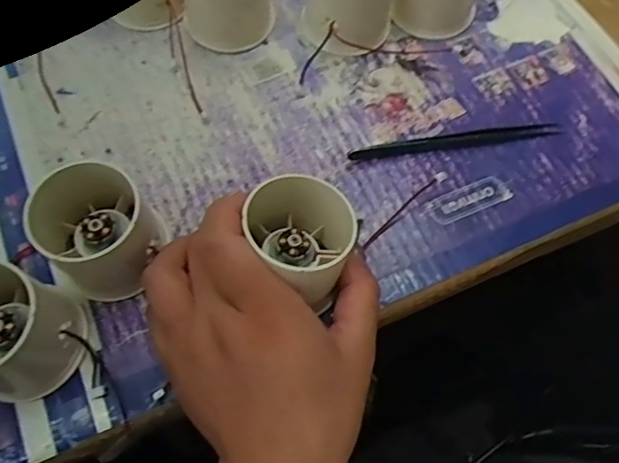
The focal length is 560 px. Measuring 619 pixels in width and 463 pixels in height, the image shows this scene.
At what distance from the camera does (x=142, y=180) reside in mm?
312

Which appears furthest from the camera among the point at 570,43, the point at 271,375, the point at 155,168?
the point at 570,43

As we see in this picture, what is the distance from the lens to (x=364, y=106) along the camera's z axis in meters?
0.335

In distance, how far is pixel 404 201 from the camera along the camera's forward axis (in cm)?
31.3

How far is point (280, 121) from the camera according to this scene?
33.3 cm

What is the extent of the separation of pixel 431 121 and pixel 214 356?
190 mm

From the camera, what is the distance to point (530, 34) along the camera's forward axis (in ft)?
1.191

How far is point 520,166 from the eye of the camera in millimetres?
320

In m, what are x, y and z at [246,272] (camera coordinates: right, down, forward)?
(-0.026, 0.017, 0.234)

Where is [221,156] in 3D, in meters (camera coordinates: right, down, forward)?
(-0.050, -0.043, 0.322)

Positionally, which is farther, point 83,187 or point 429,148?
point 429,148

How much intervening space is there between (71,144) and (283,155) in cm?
12.2

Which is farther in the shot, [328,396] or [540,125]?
[540,125]

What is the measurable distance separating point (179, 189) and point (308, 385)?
0.139m

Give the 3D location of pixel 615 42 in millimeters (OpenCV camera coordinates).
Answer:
(195, -121, 358)

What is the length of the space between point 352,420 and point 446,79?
21.3 cm

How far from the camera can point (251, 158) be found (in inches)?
12.65

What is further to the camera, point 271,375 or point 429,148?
point 429,148

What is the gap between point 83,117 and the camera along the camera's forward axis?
0.328m

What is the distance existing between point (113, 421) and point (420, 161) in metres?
0.209

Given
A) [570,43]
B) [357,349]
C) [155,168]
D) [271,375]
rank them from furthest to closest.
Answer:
1. [570,43]
2. [155,168]
3. [357,349]
4. [271,375]

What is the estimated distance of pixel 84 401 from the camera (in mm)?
259

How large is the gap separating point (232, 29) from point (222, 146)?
85 mm
